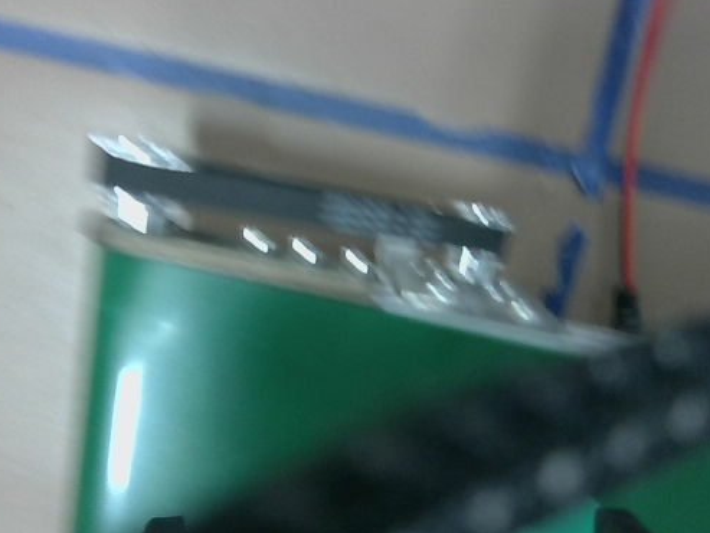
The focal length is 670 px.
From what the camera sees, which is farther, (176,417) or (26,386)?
(26,386)

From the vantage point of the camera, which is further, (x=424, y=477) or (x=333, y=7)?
(x=333, y=7)

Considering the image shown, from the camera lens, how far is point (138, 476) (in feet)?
0.638

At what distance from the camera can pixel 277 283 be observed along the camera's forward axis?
182 millimetres

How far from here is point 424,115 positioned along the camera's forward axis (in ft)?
0.793

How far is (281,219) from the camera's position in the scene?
18.8 centimetres

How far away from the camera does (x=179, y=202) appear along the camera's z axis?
0.181m

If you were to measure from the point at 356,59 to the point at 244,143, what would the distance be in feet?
0.163

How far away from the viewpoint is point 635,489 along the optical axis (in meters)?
0.198

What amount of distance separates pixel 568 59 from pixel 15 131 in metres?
0.199

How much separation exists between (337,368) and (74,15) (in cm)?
15.5

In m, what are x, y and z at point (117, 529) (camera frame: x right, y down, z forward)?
(-0.072, 0.080, 0.198)

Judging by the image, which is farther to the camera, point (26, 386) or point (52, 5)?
point (26, 386)

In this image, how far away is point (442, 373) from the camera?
188mm

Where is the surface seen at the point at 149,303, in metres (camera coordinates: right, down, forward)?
(-0.057, 0.010, 0.183)

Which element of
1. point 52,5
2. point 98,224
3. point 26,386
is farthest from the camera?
point 26,386

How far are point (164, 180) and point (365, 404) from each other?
0.274ft

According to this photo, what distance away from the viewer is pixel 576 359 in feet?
0.608

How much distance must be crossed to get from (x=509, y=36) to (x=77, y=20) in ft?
0.494

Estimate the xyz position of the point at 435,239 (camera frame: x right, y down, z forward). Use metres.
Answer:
(0.024, -0.008, 0.204)

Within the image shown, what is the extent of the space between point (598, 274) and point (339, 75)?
12.1 cm

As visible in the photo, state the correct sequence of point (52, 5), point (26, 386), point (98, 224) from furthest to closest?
point (26, 386), point (52, 5), point (98, 224)

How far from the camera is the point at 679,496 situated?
199mm
